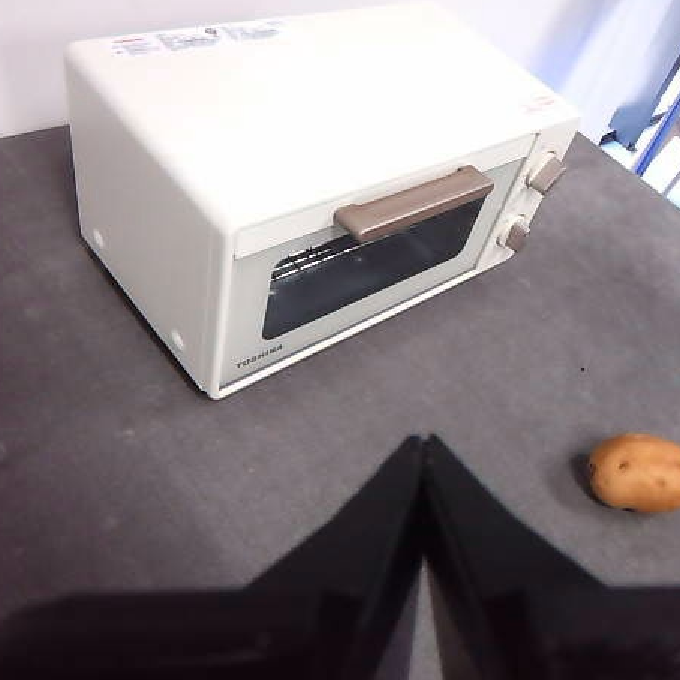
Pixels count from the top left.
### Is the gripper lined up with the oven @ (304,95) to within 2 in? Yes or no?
No.

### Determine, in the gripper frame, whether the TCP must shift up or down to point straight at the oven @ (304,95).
Up.

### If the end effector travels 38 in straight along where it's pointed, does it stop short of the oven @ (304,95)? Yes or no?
No.

